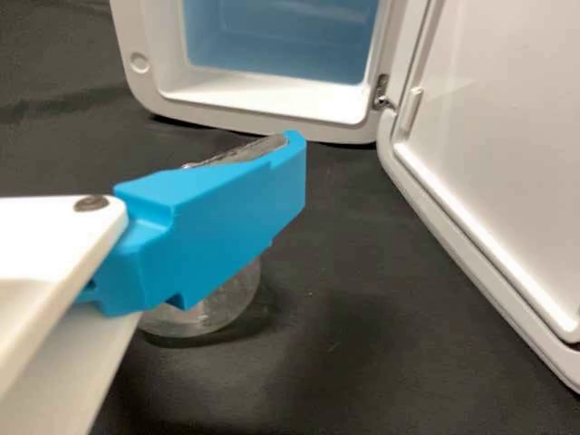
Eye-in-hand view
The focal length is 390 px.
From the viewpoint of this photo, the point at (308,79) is 0.47 m away.
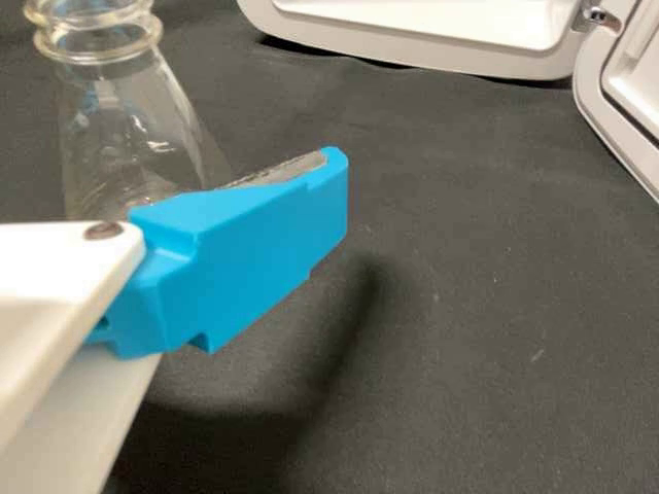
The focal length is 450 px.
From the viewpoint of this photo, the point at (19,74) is 0.33 m away.
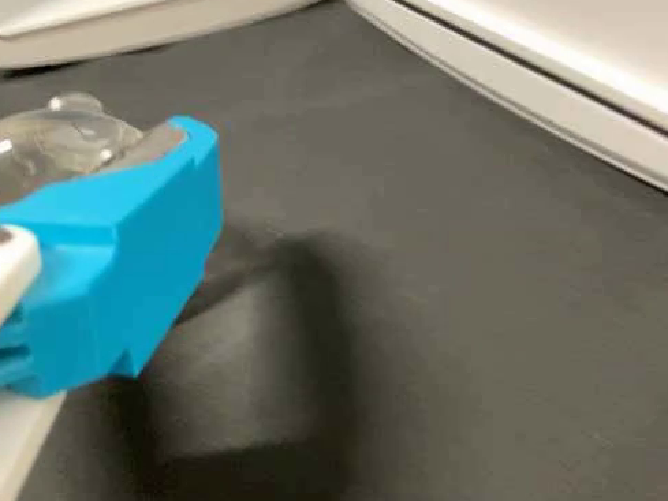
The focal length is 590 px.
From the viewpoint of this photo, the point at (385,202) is 0.24 m away.
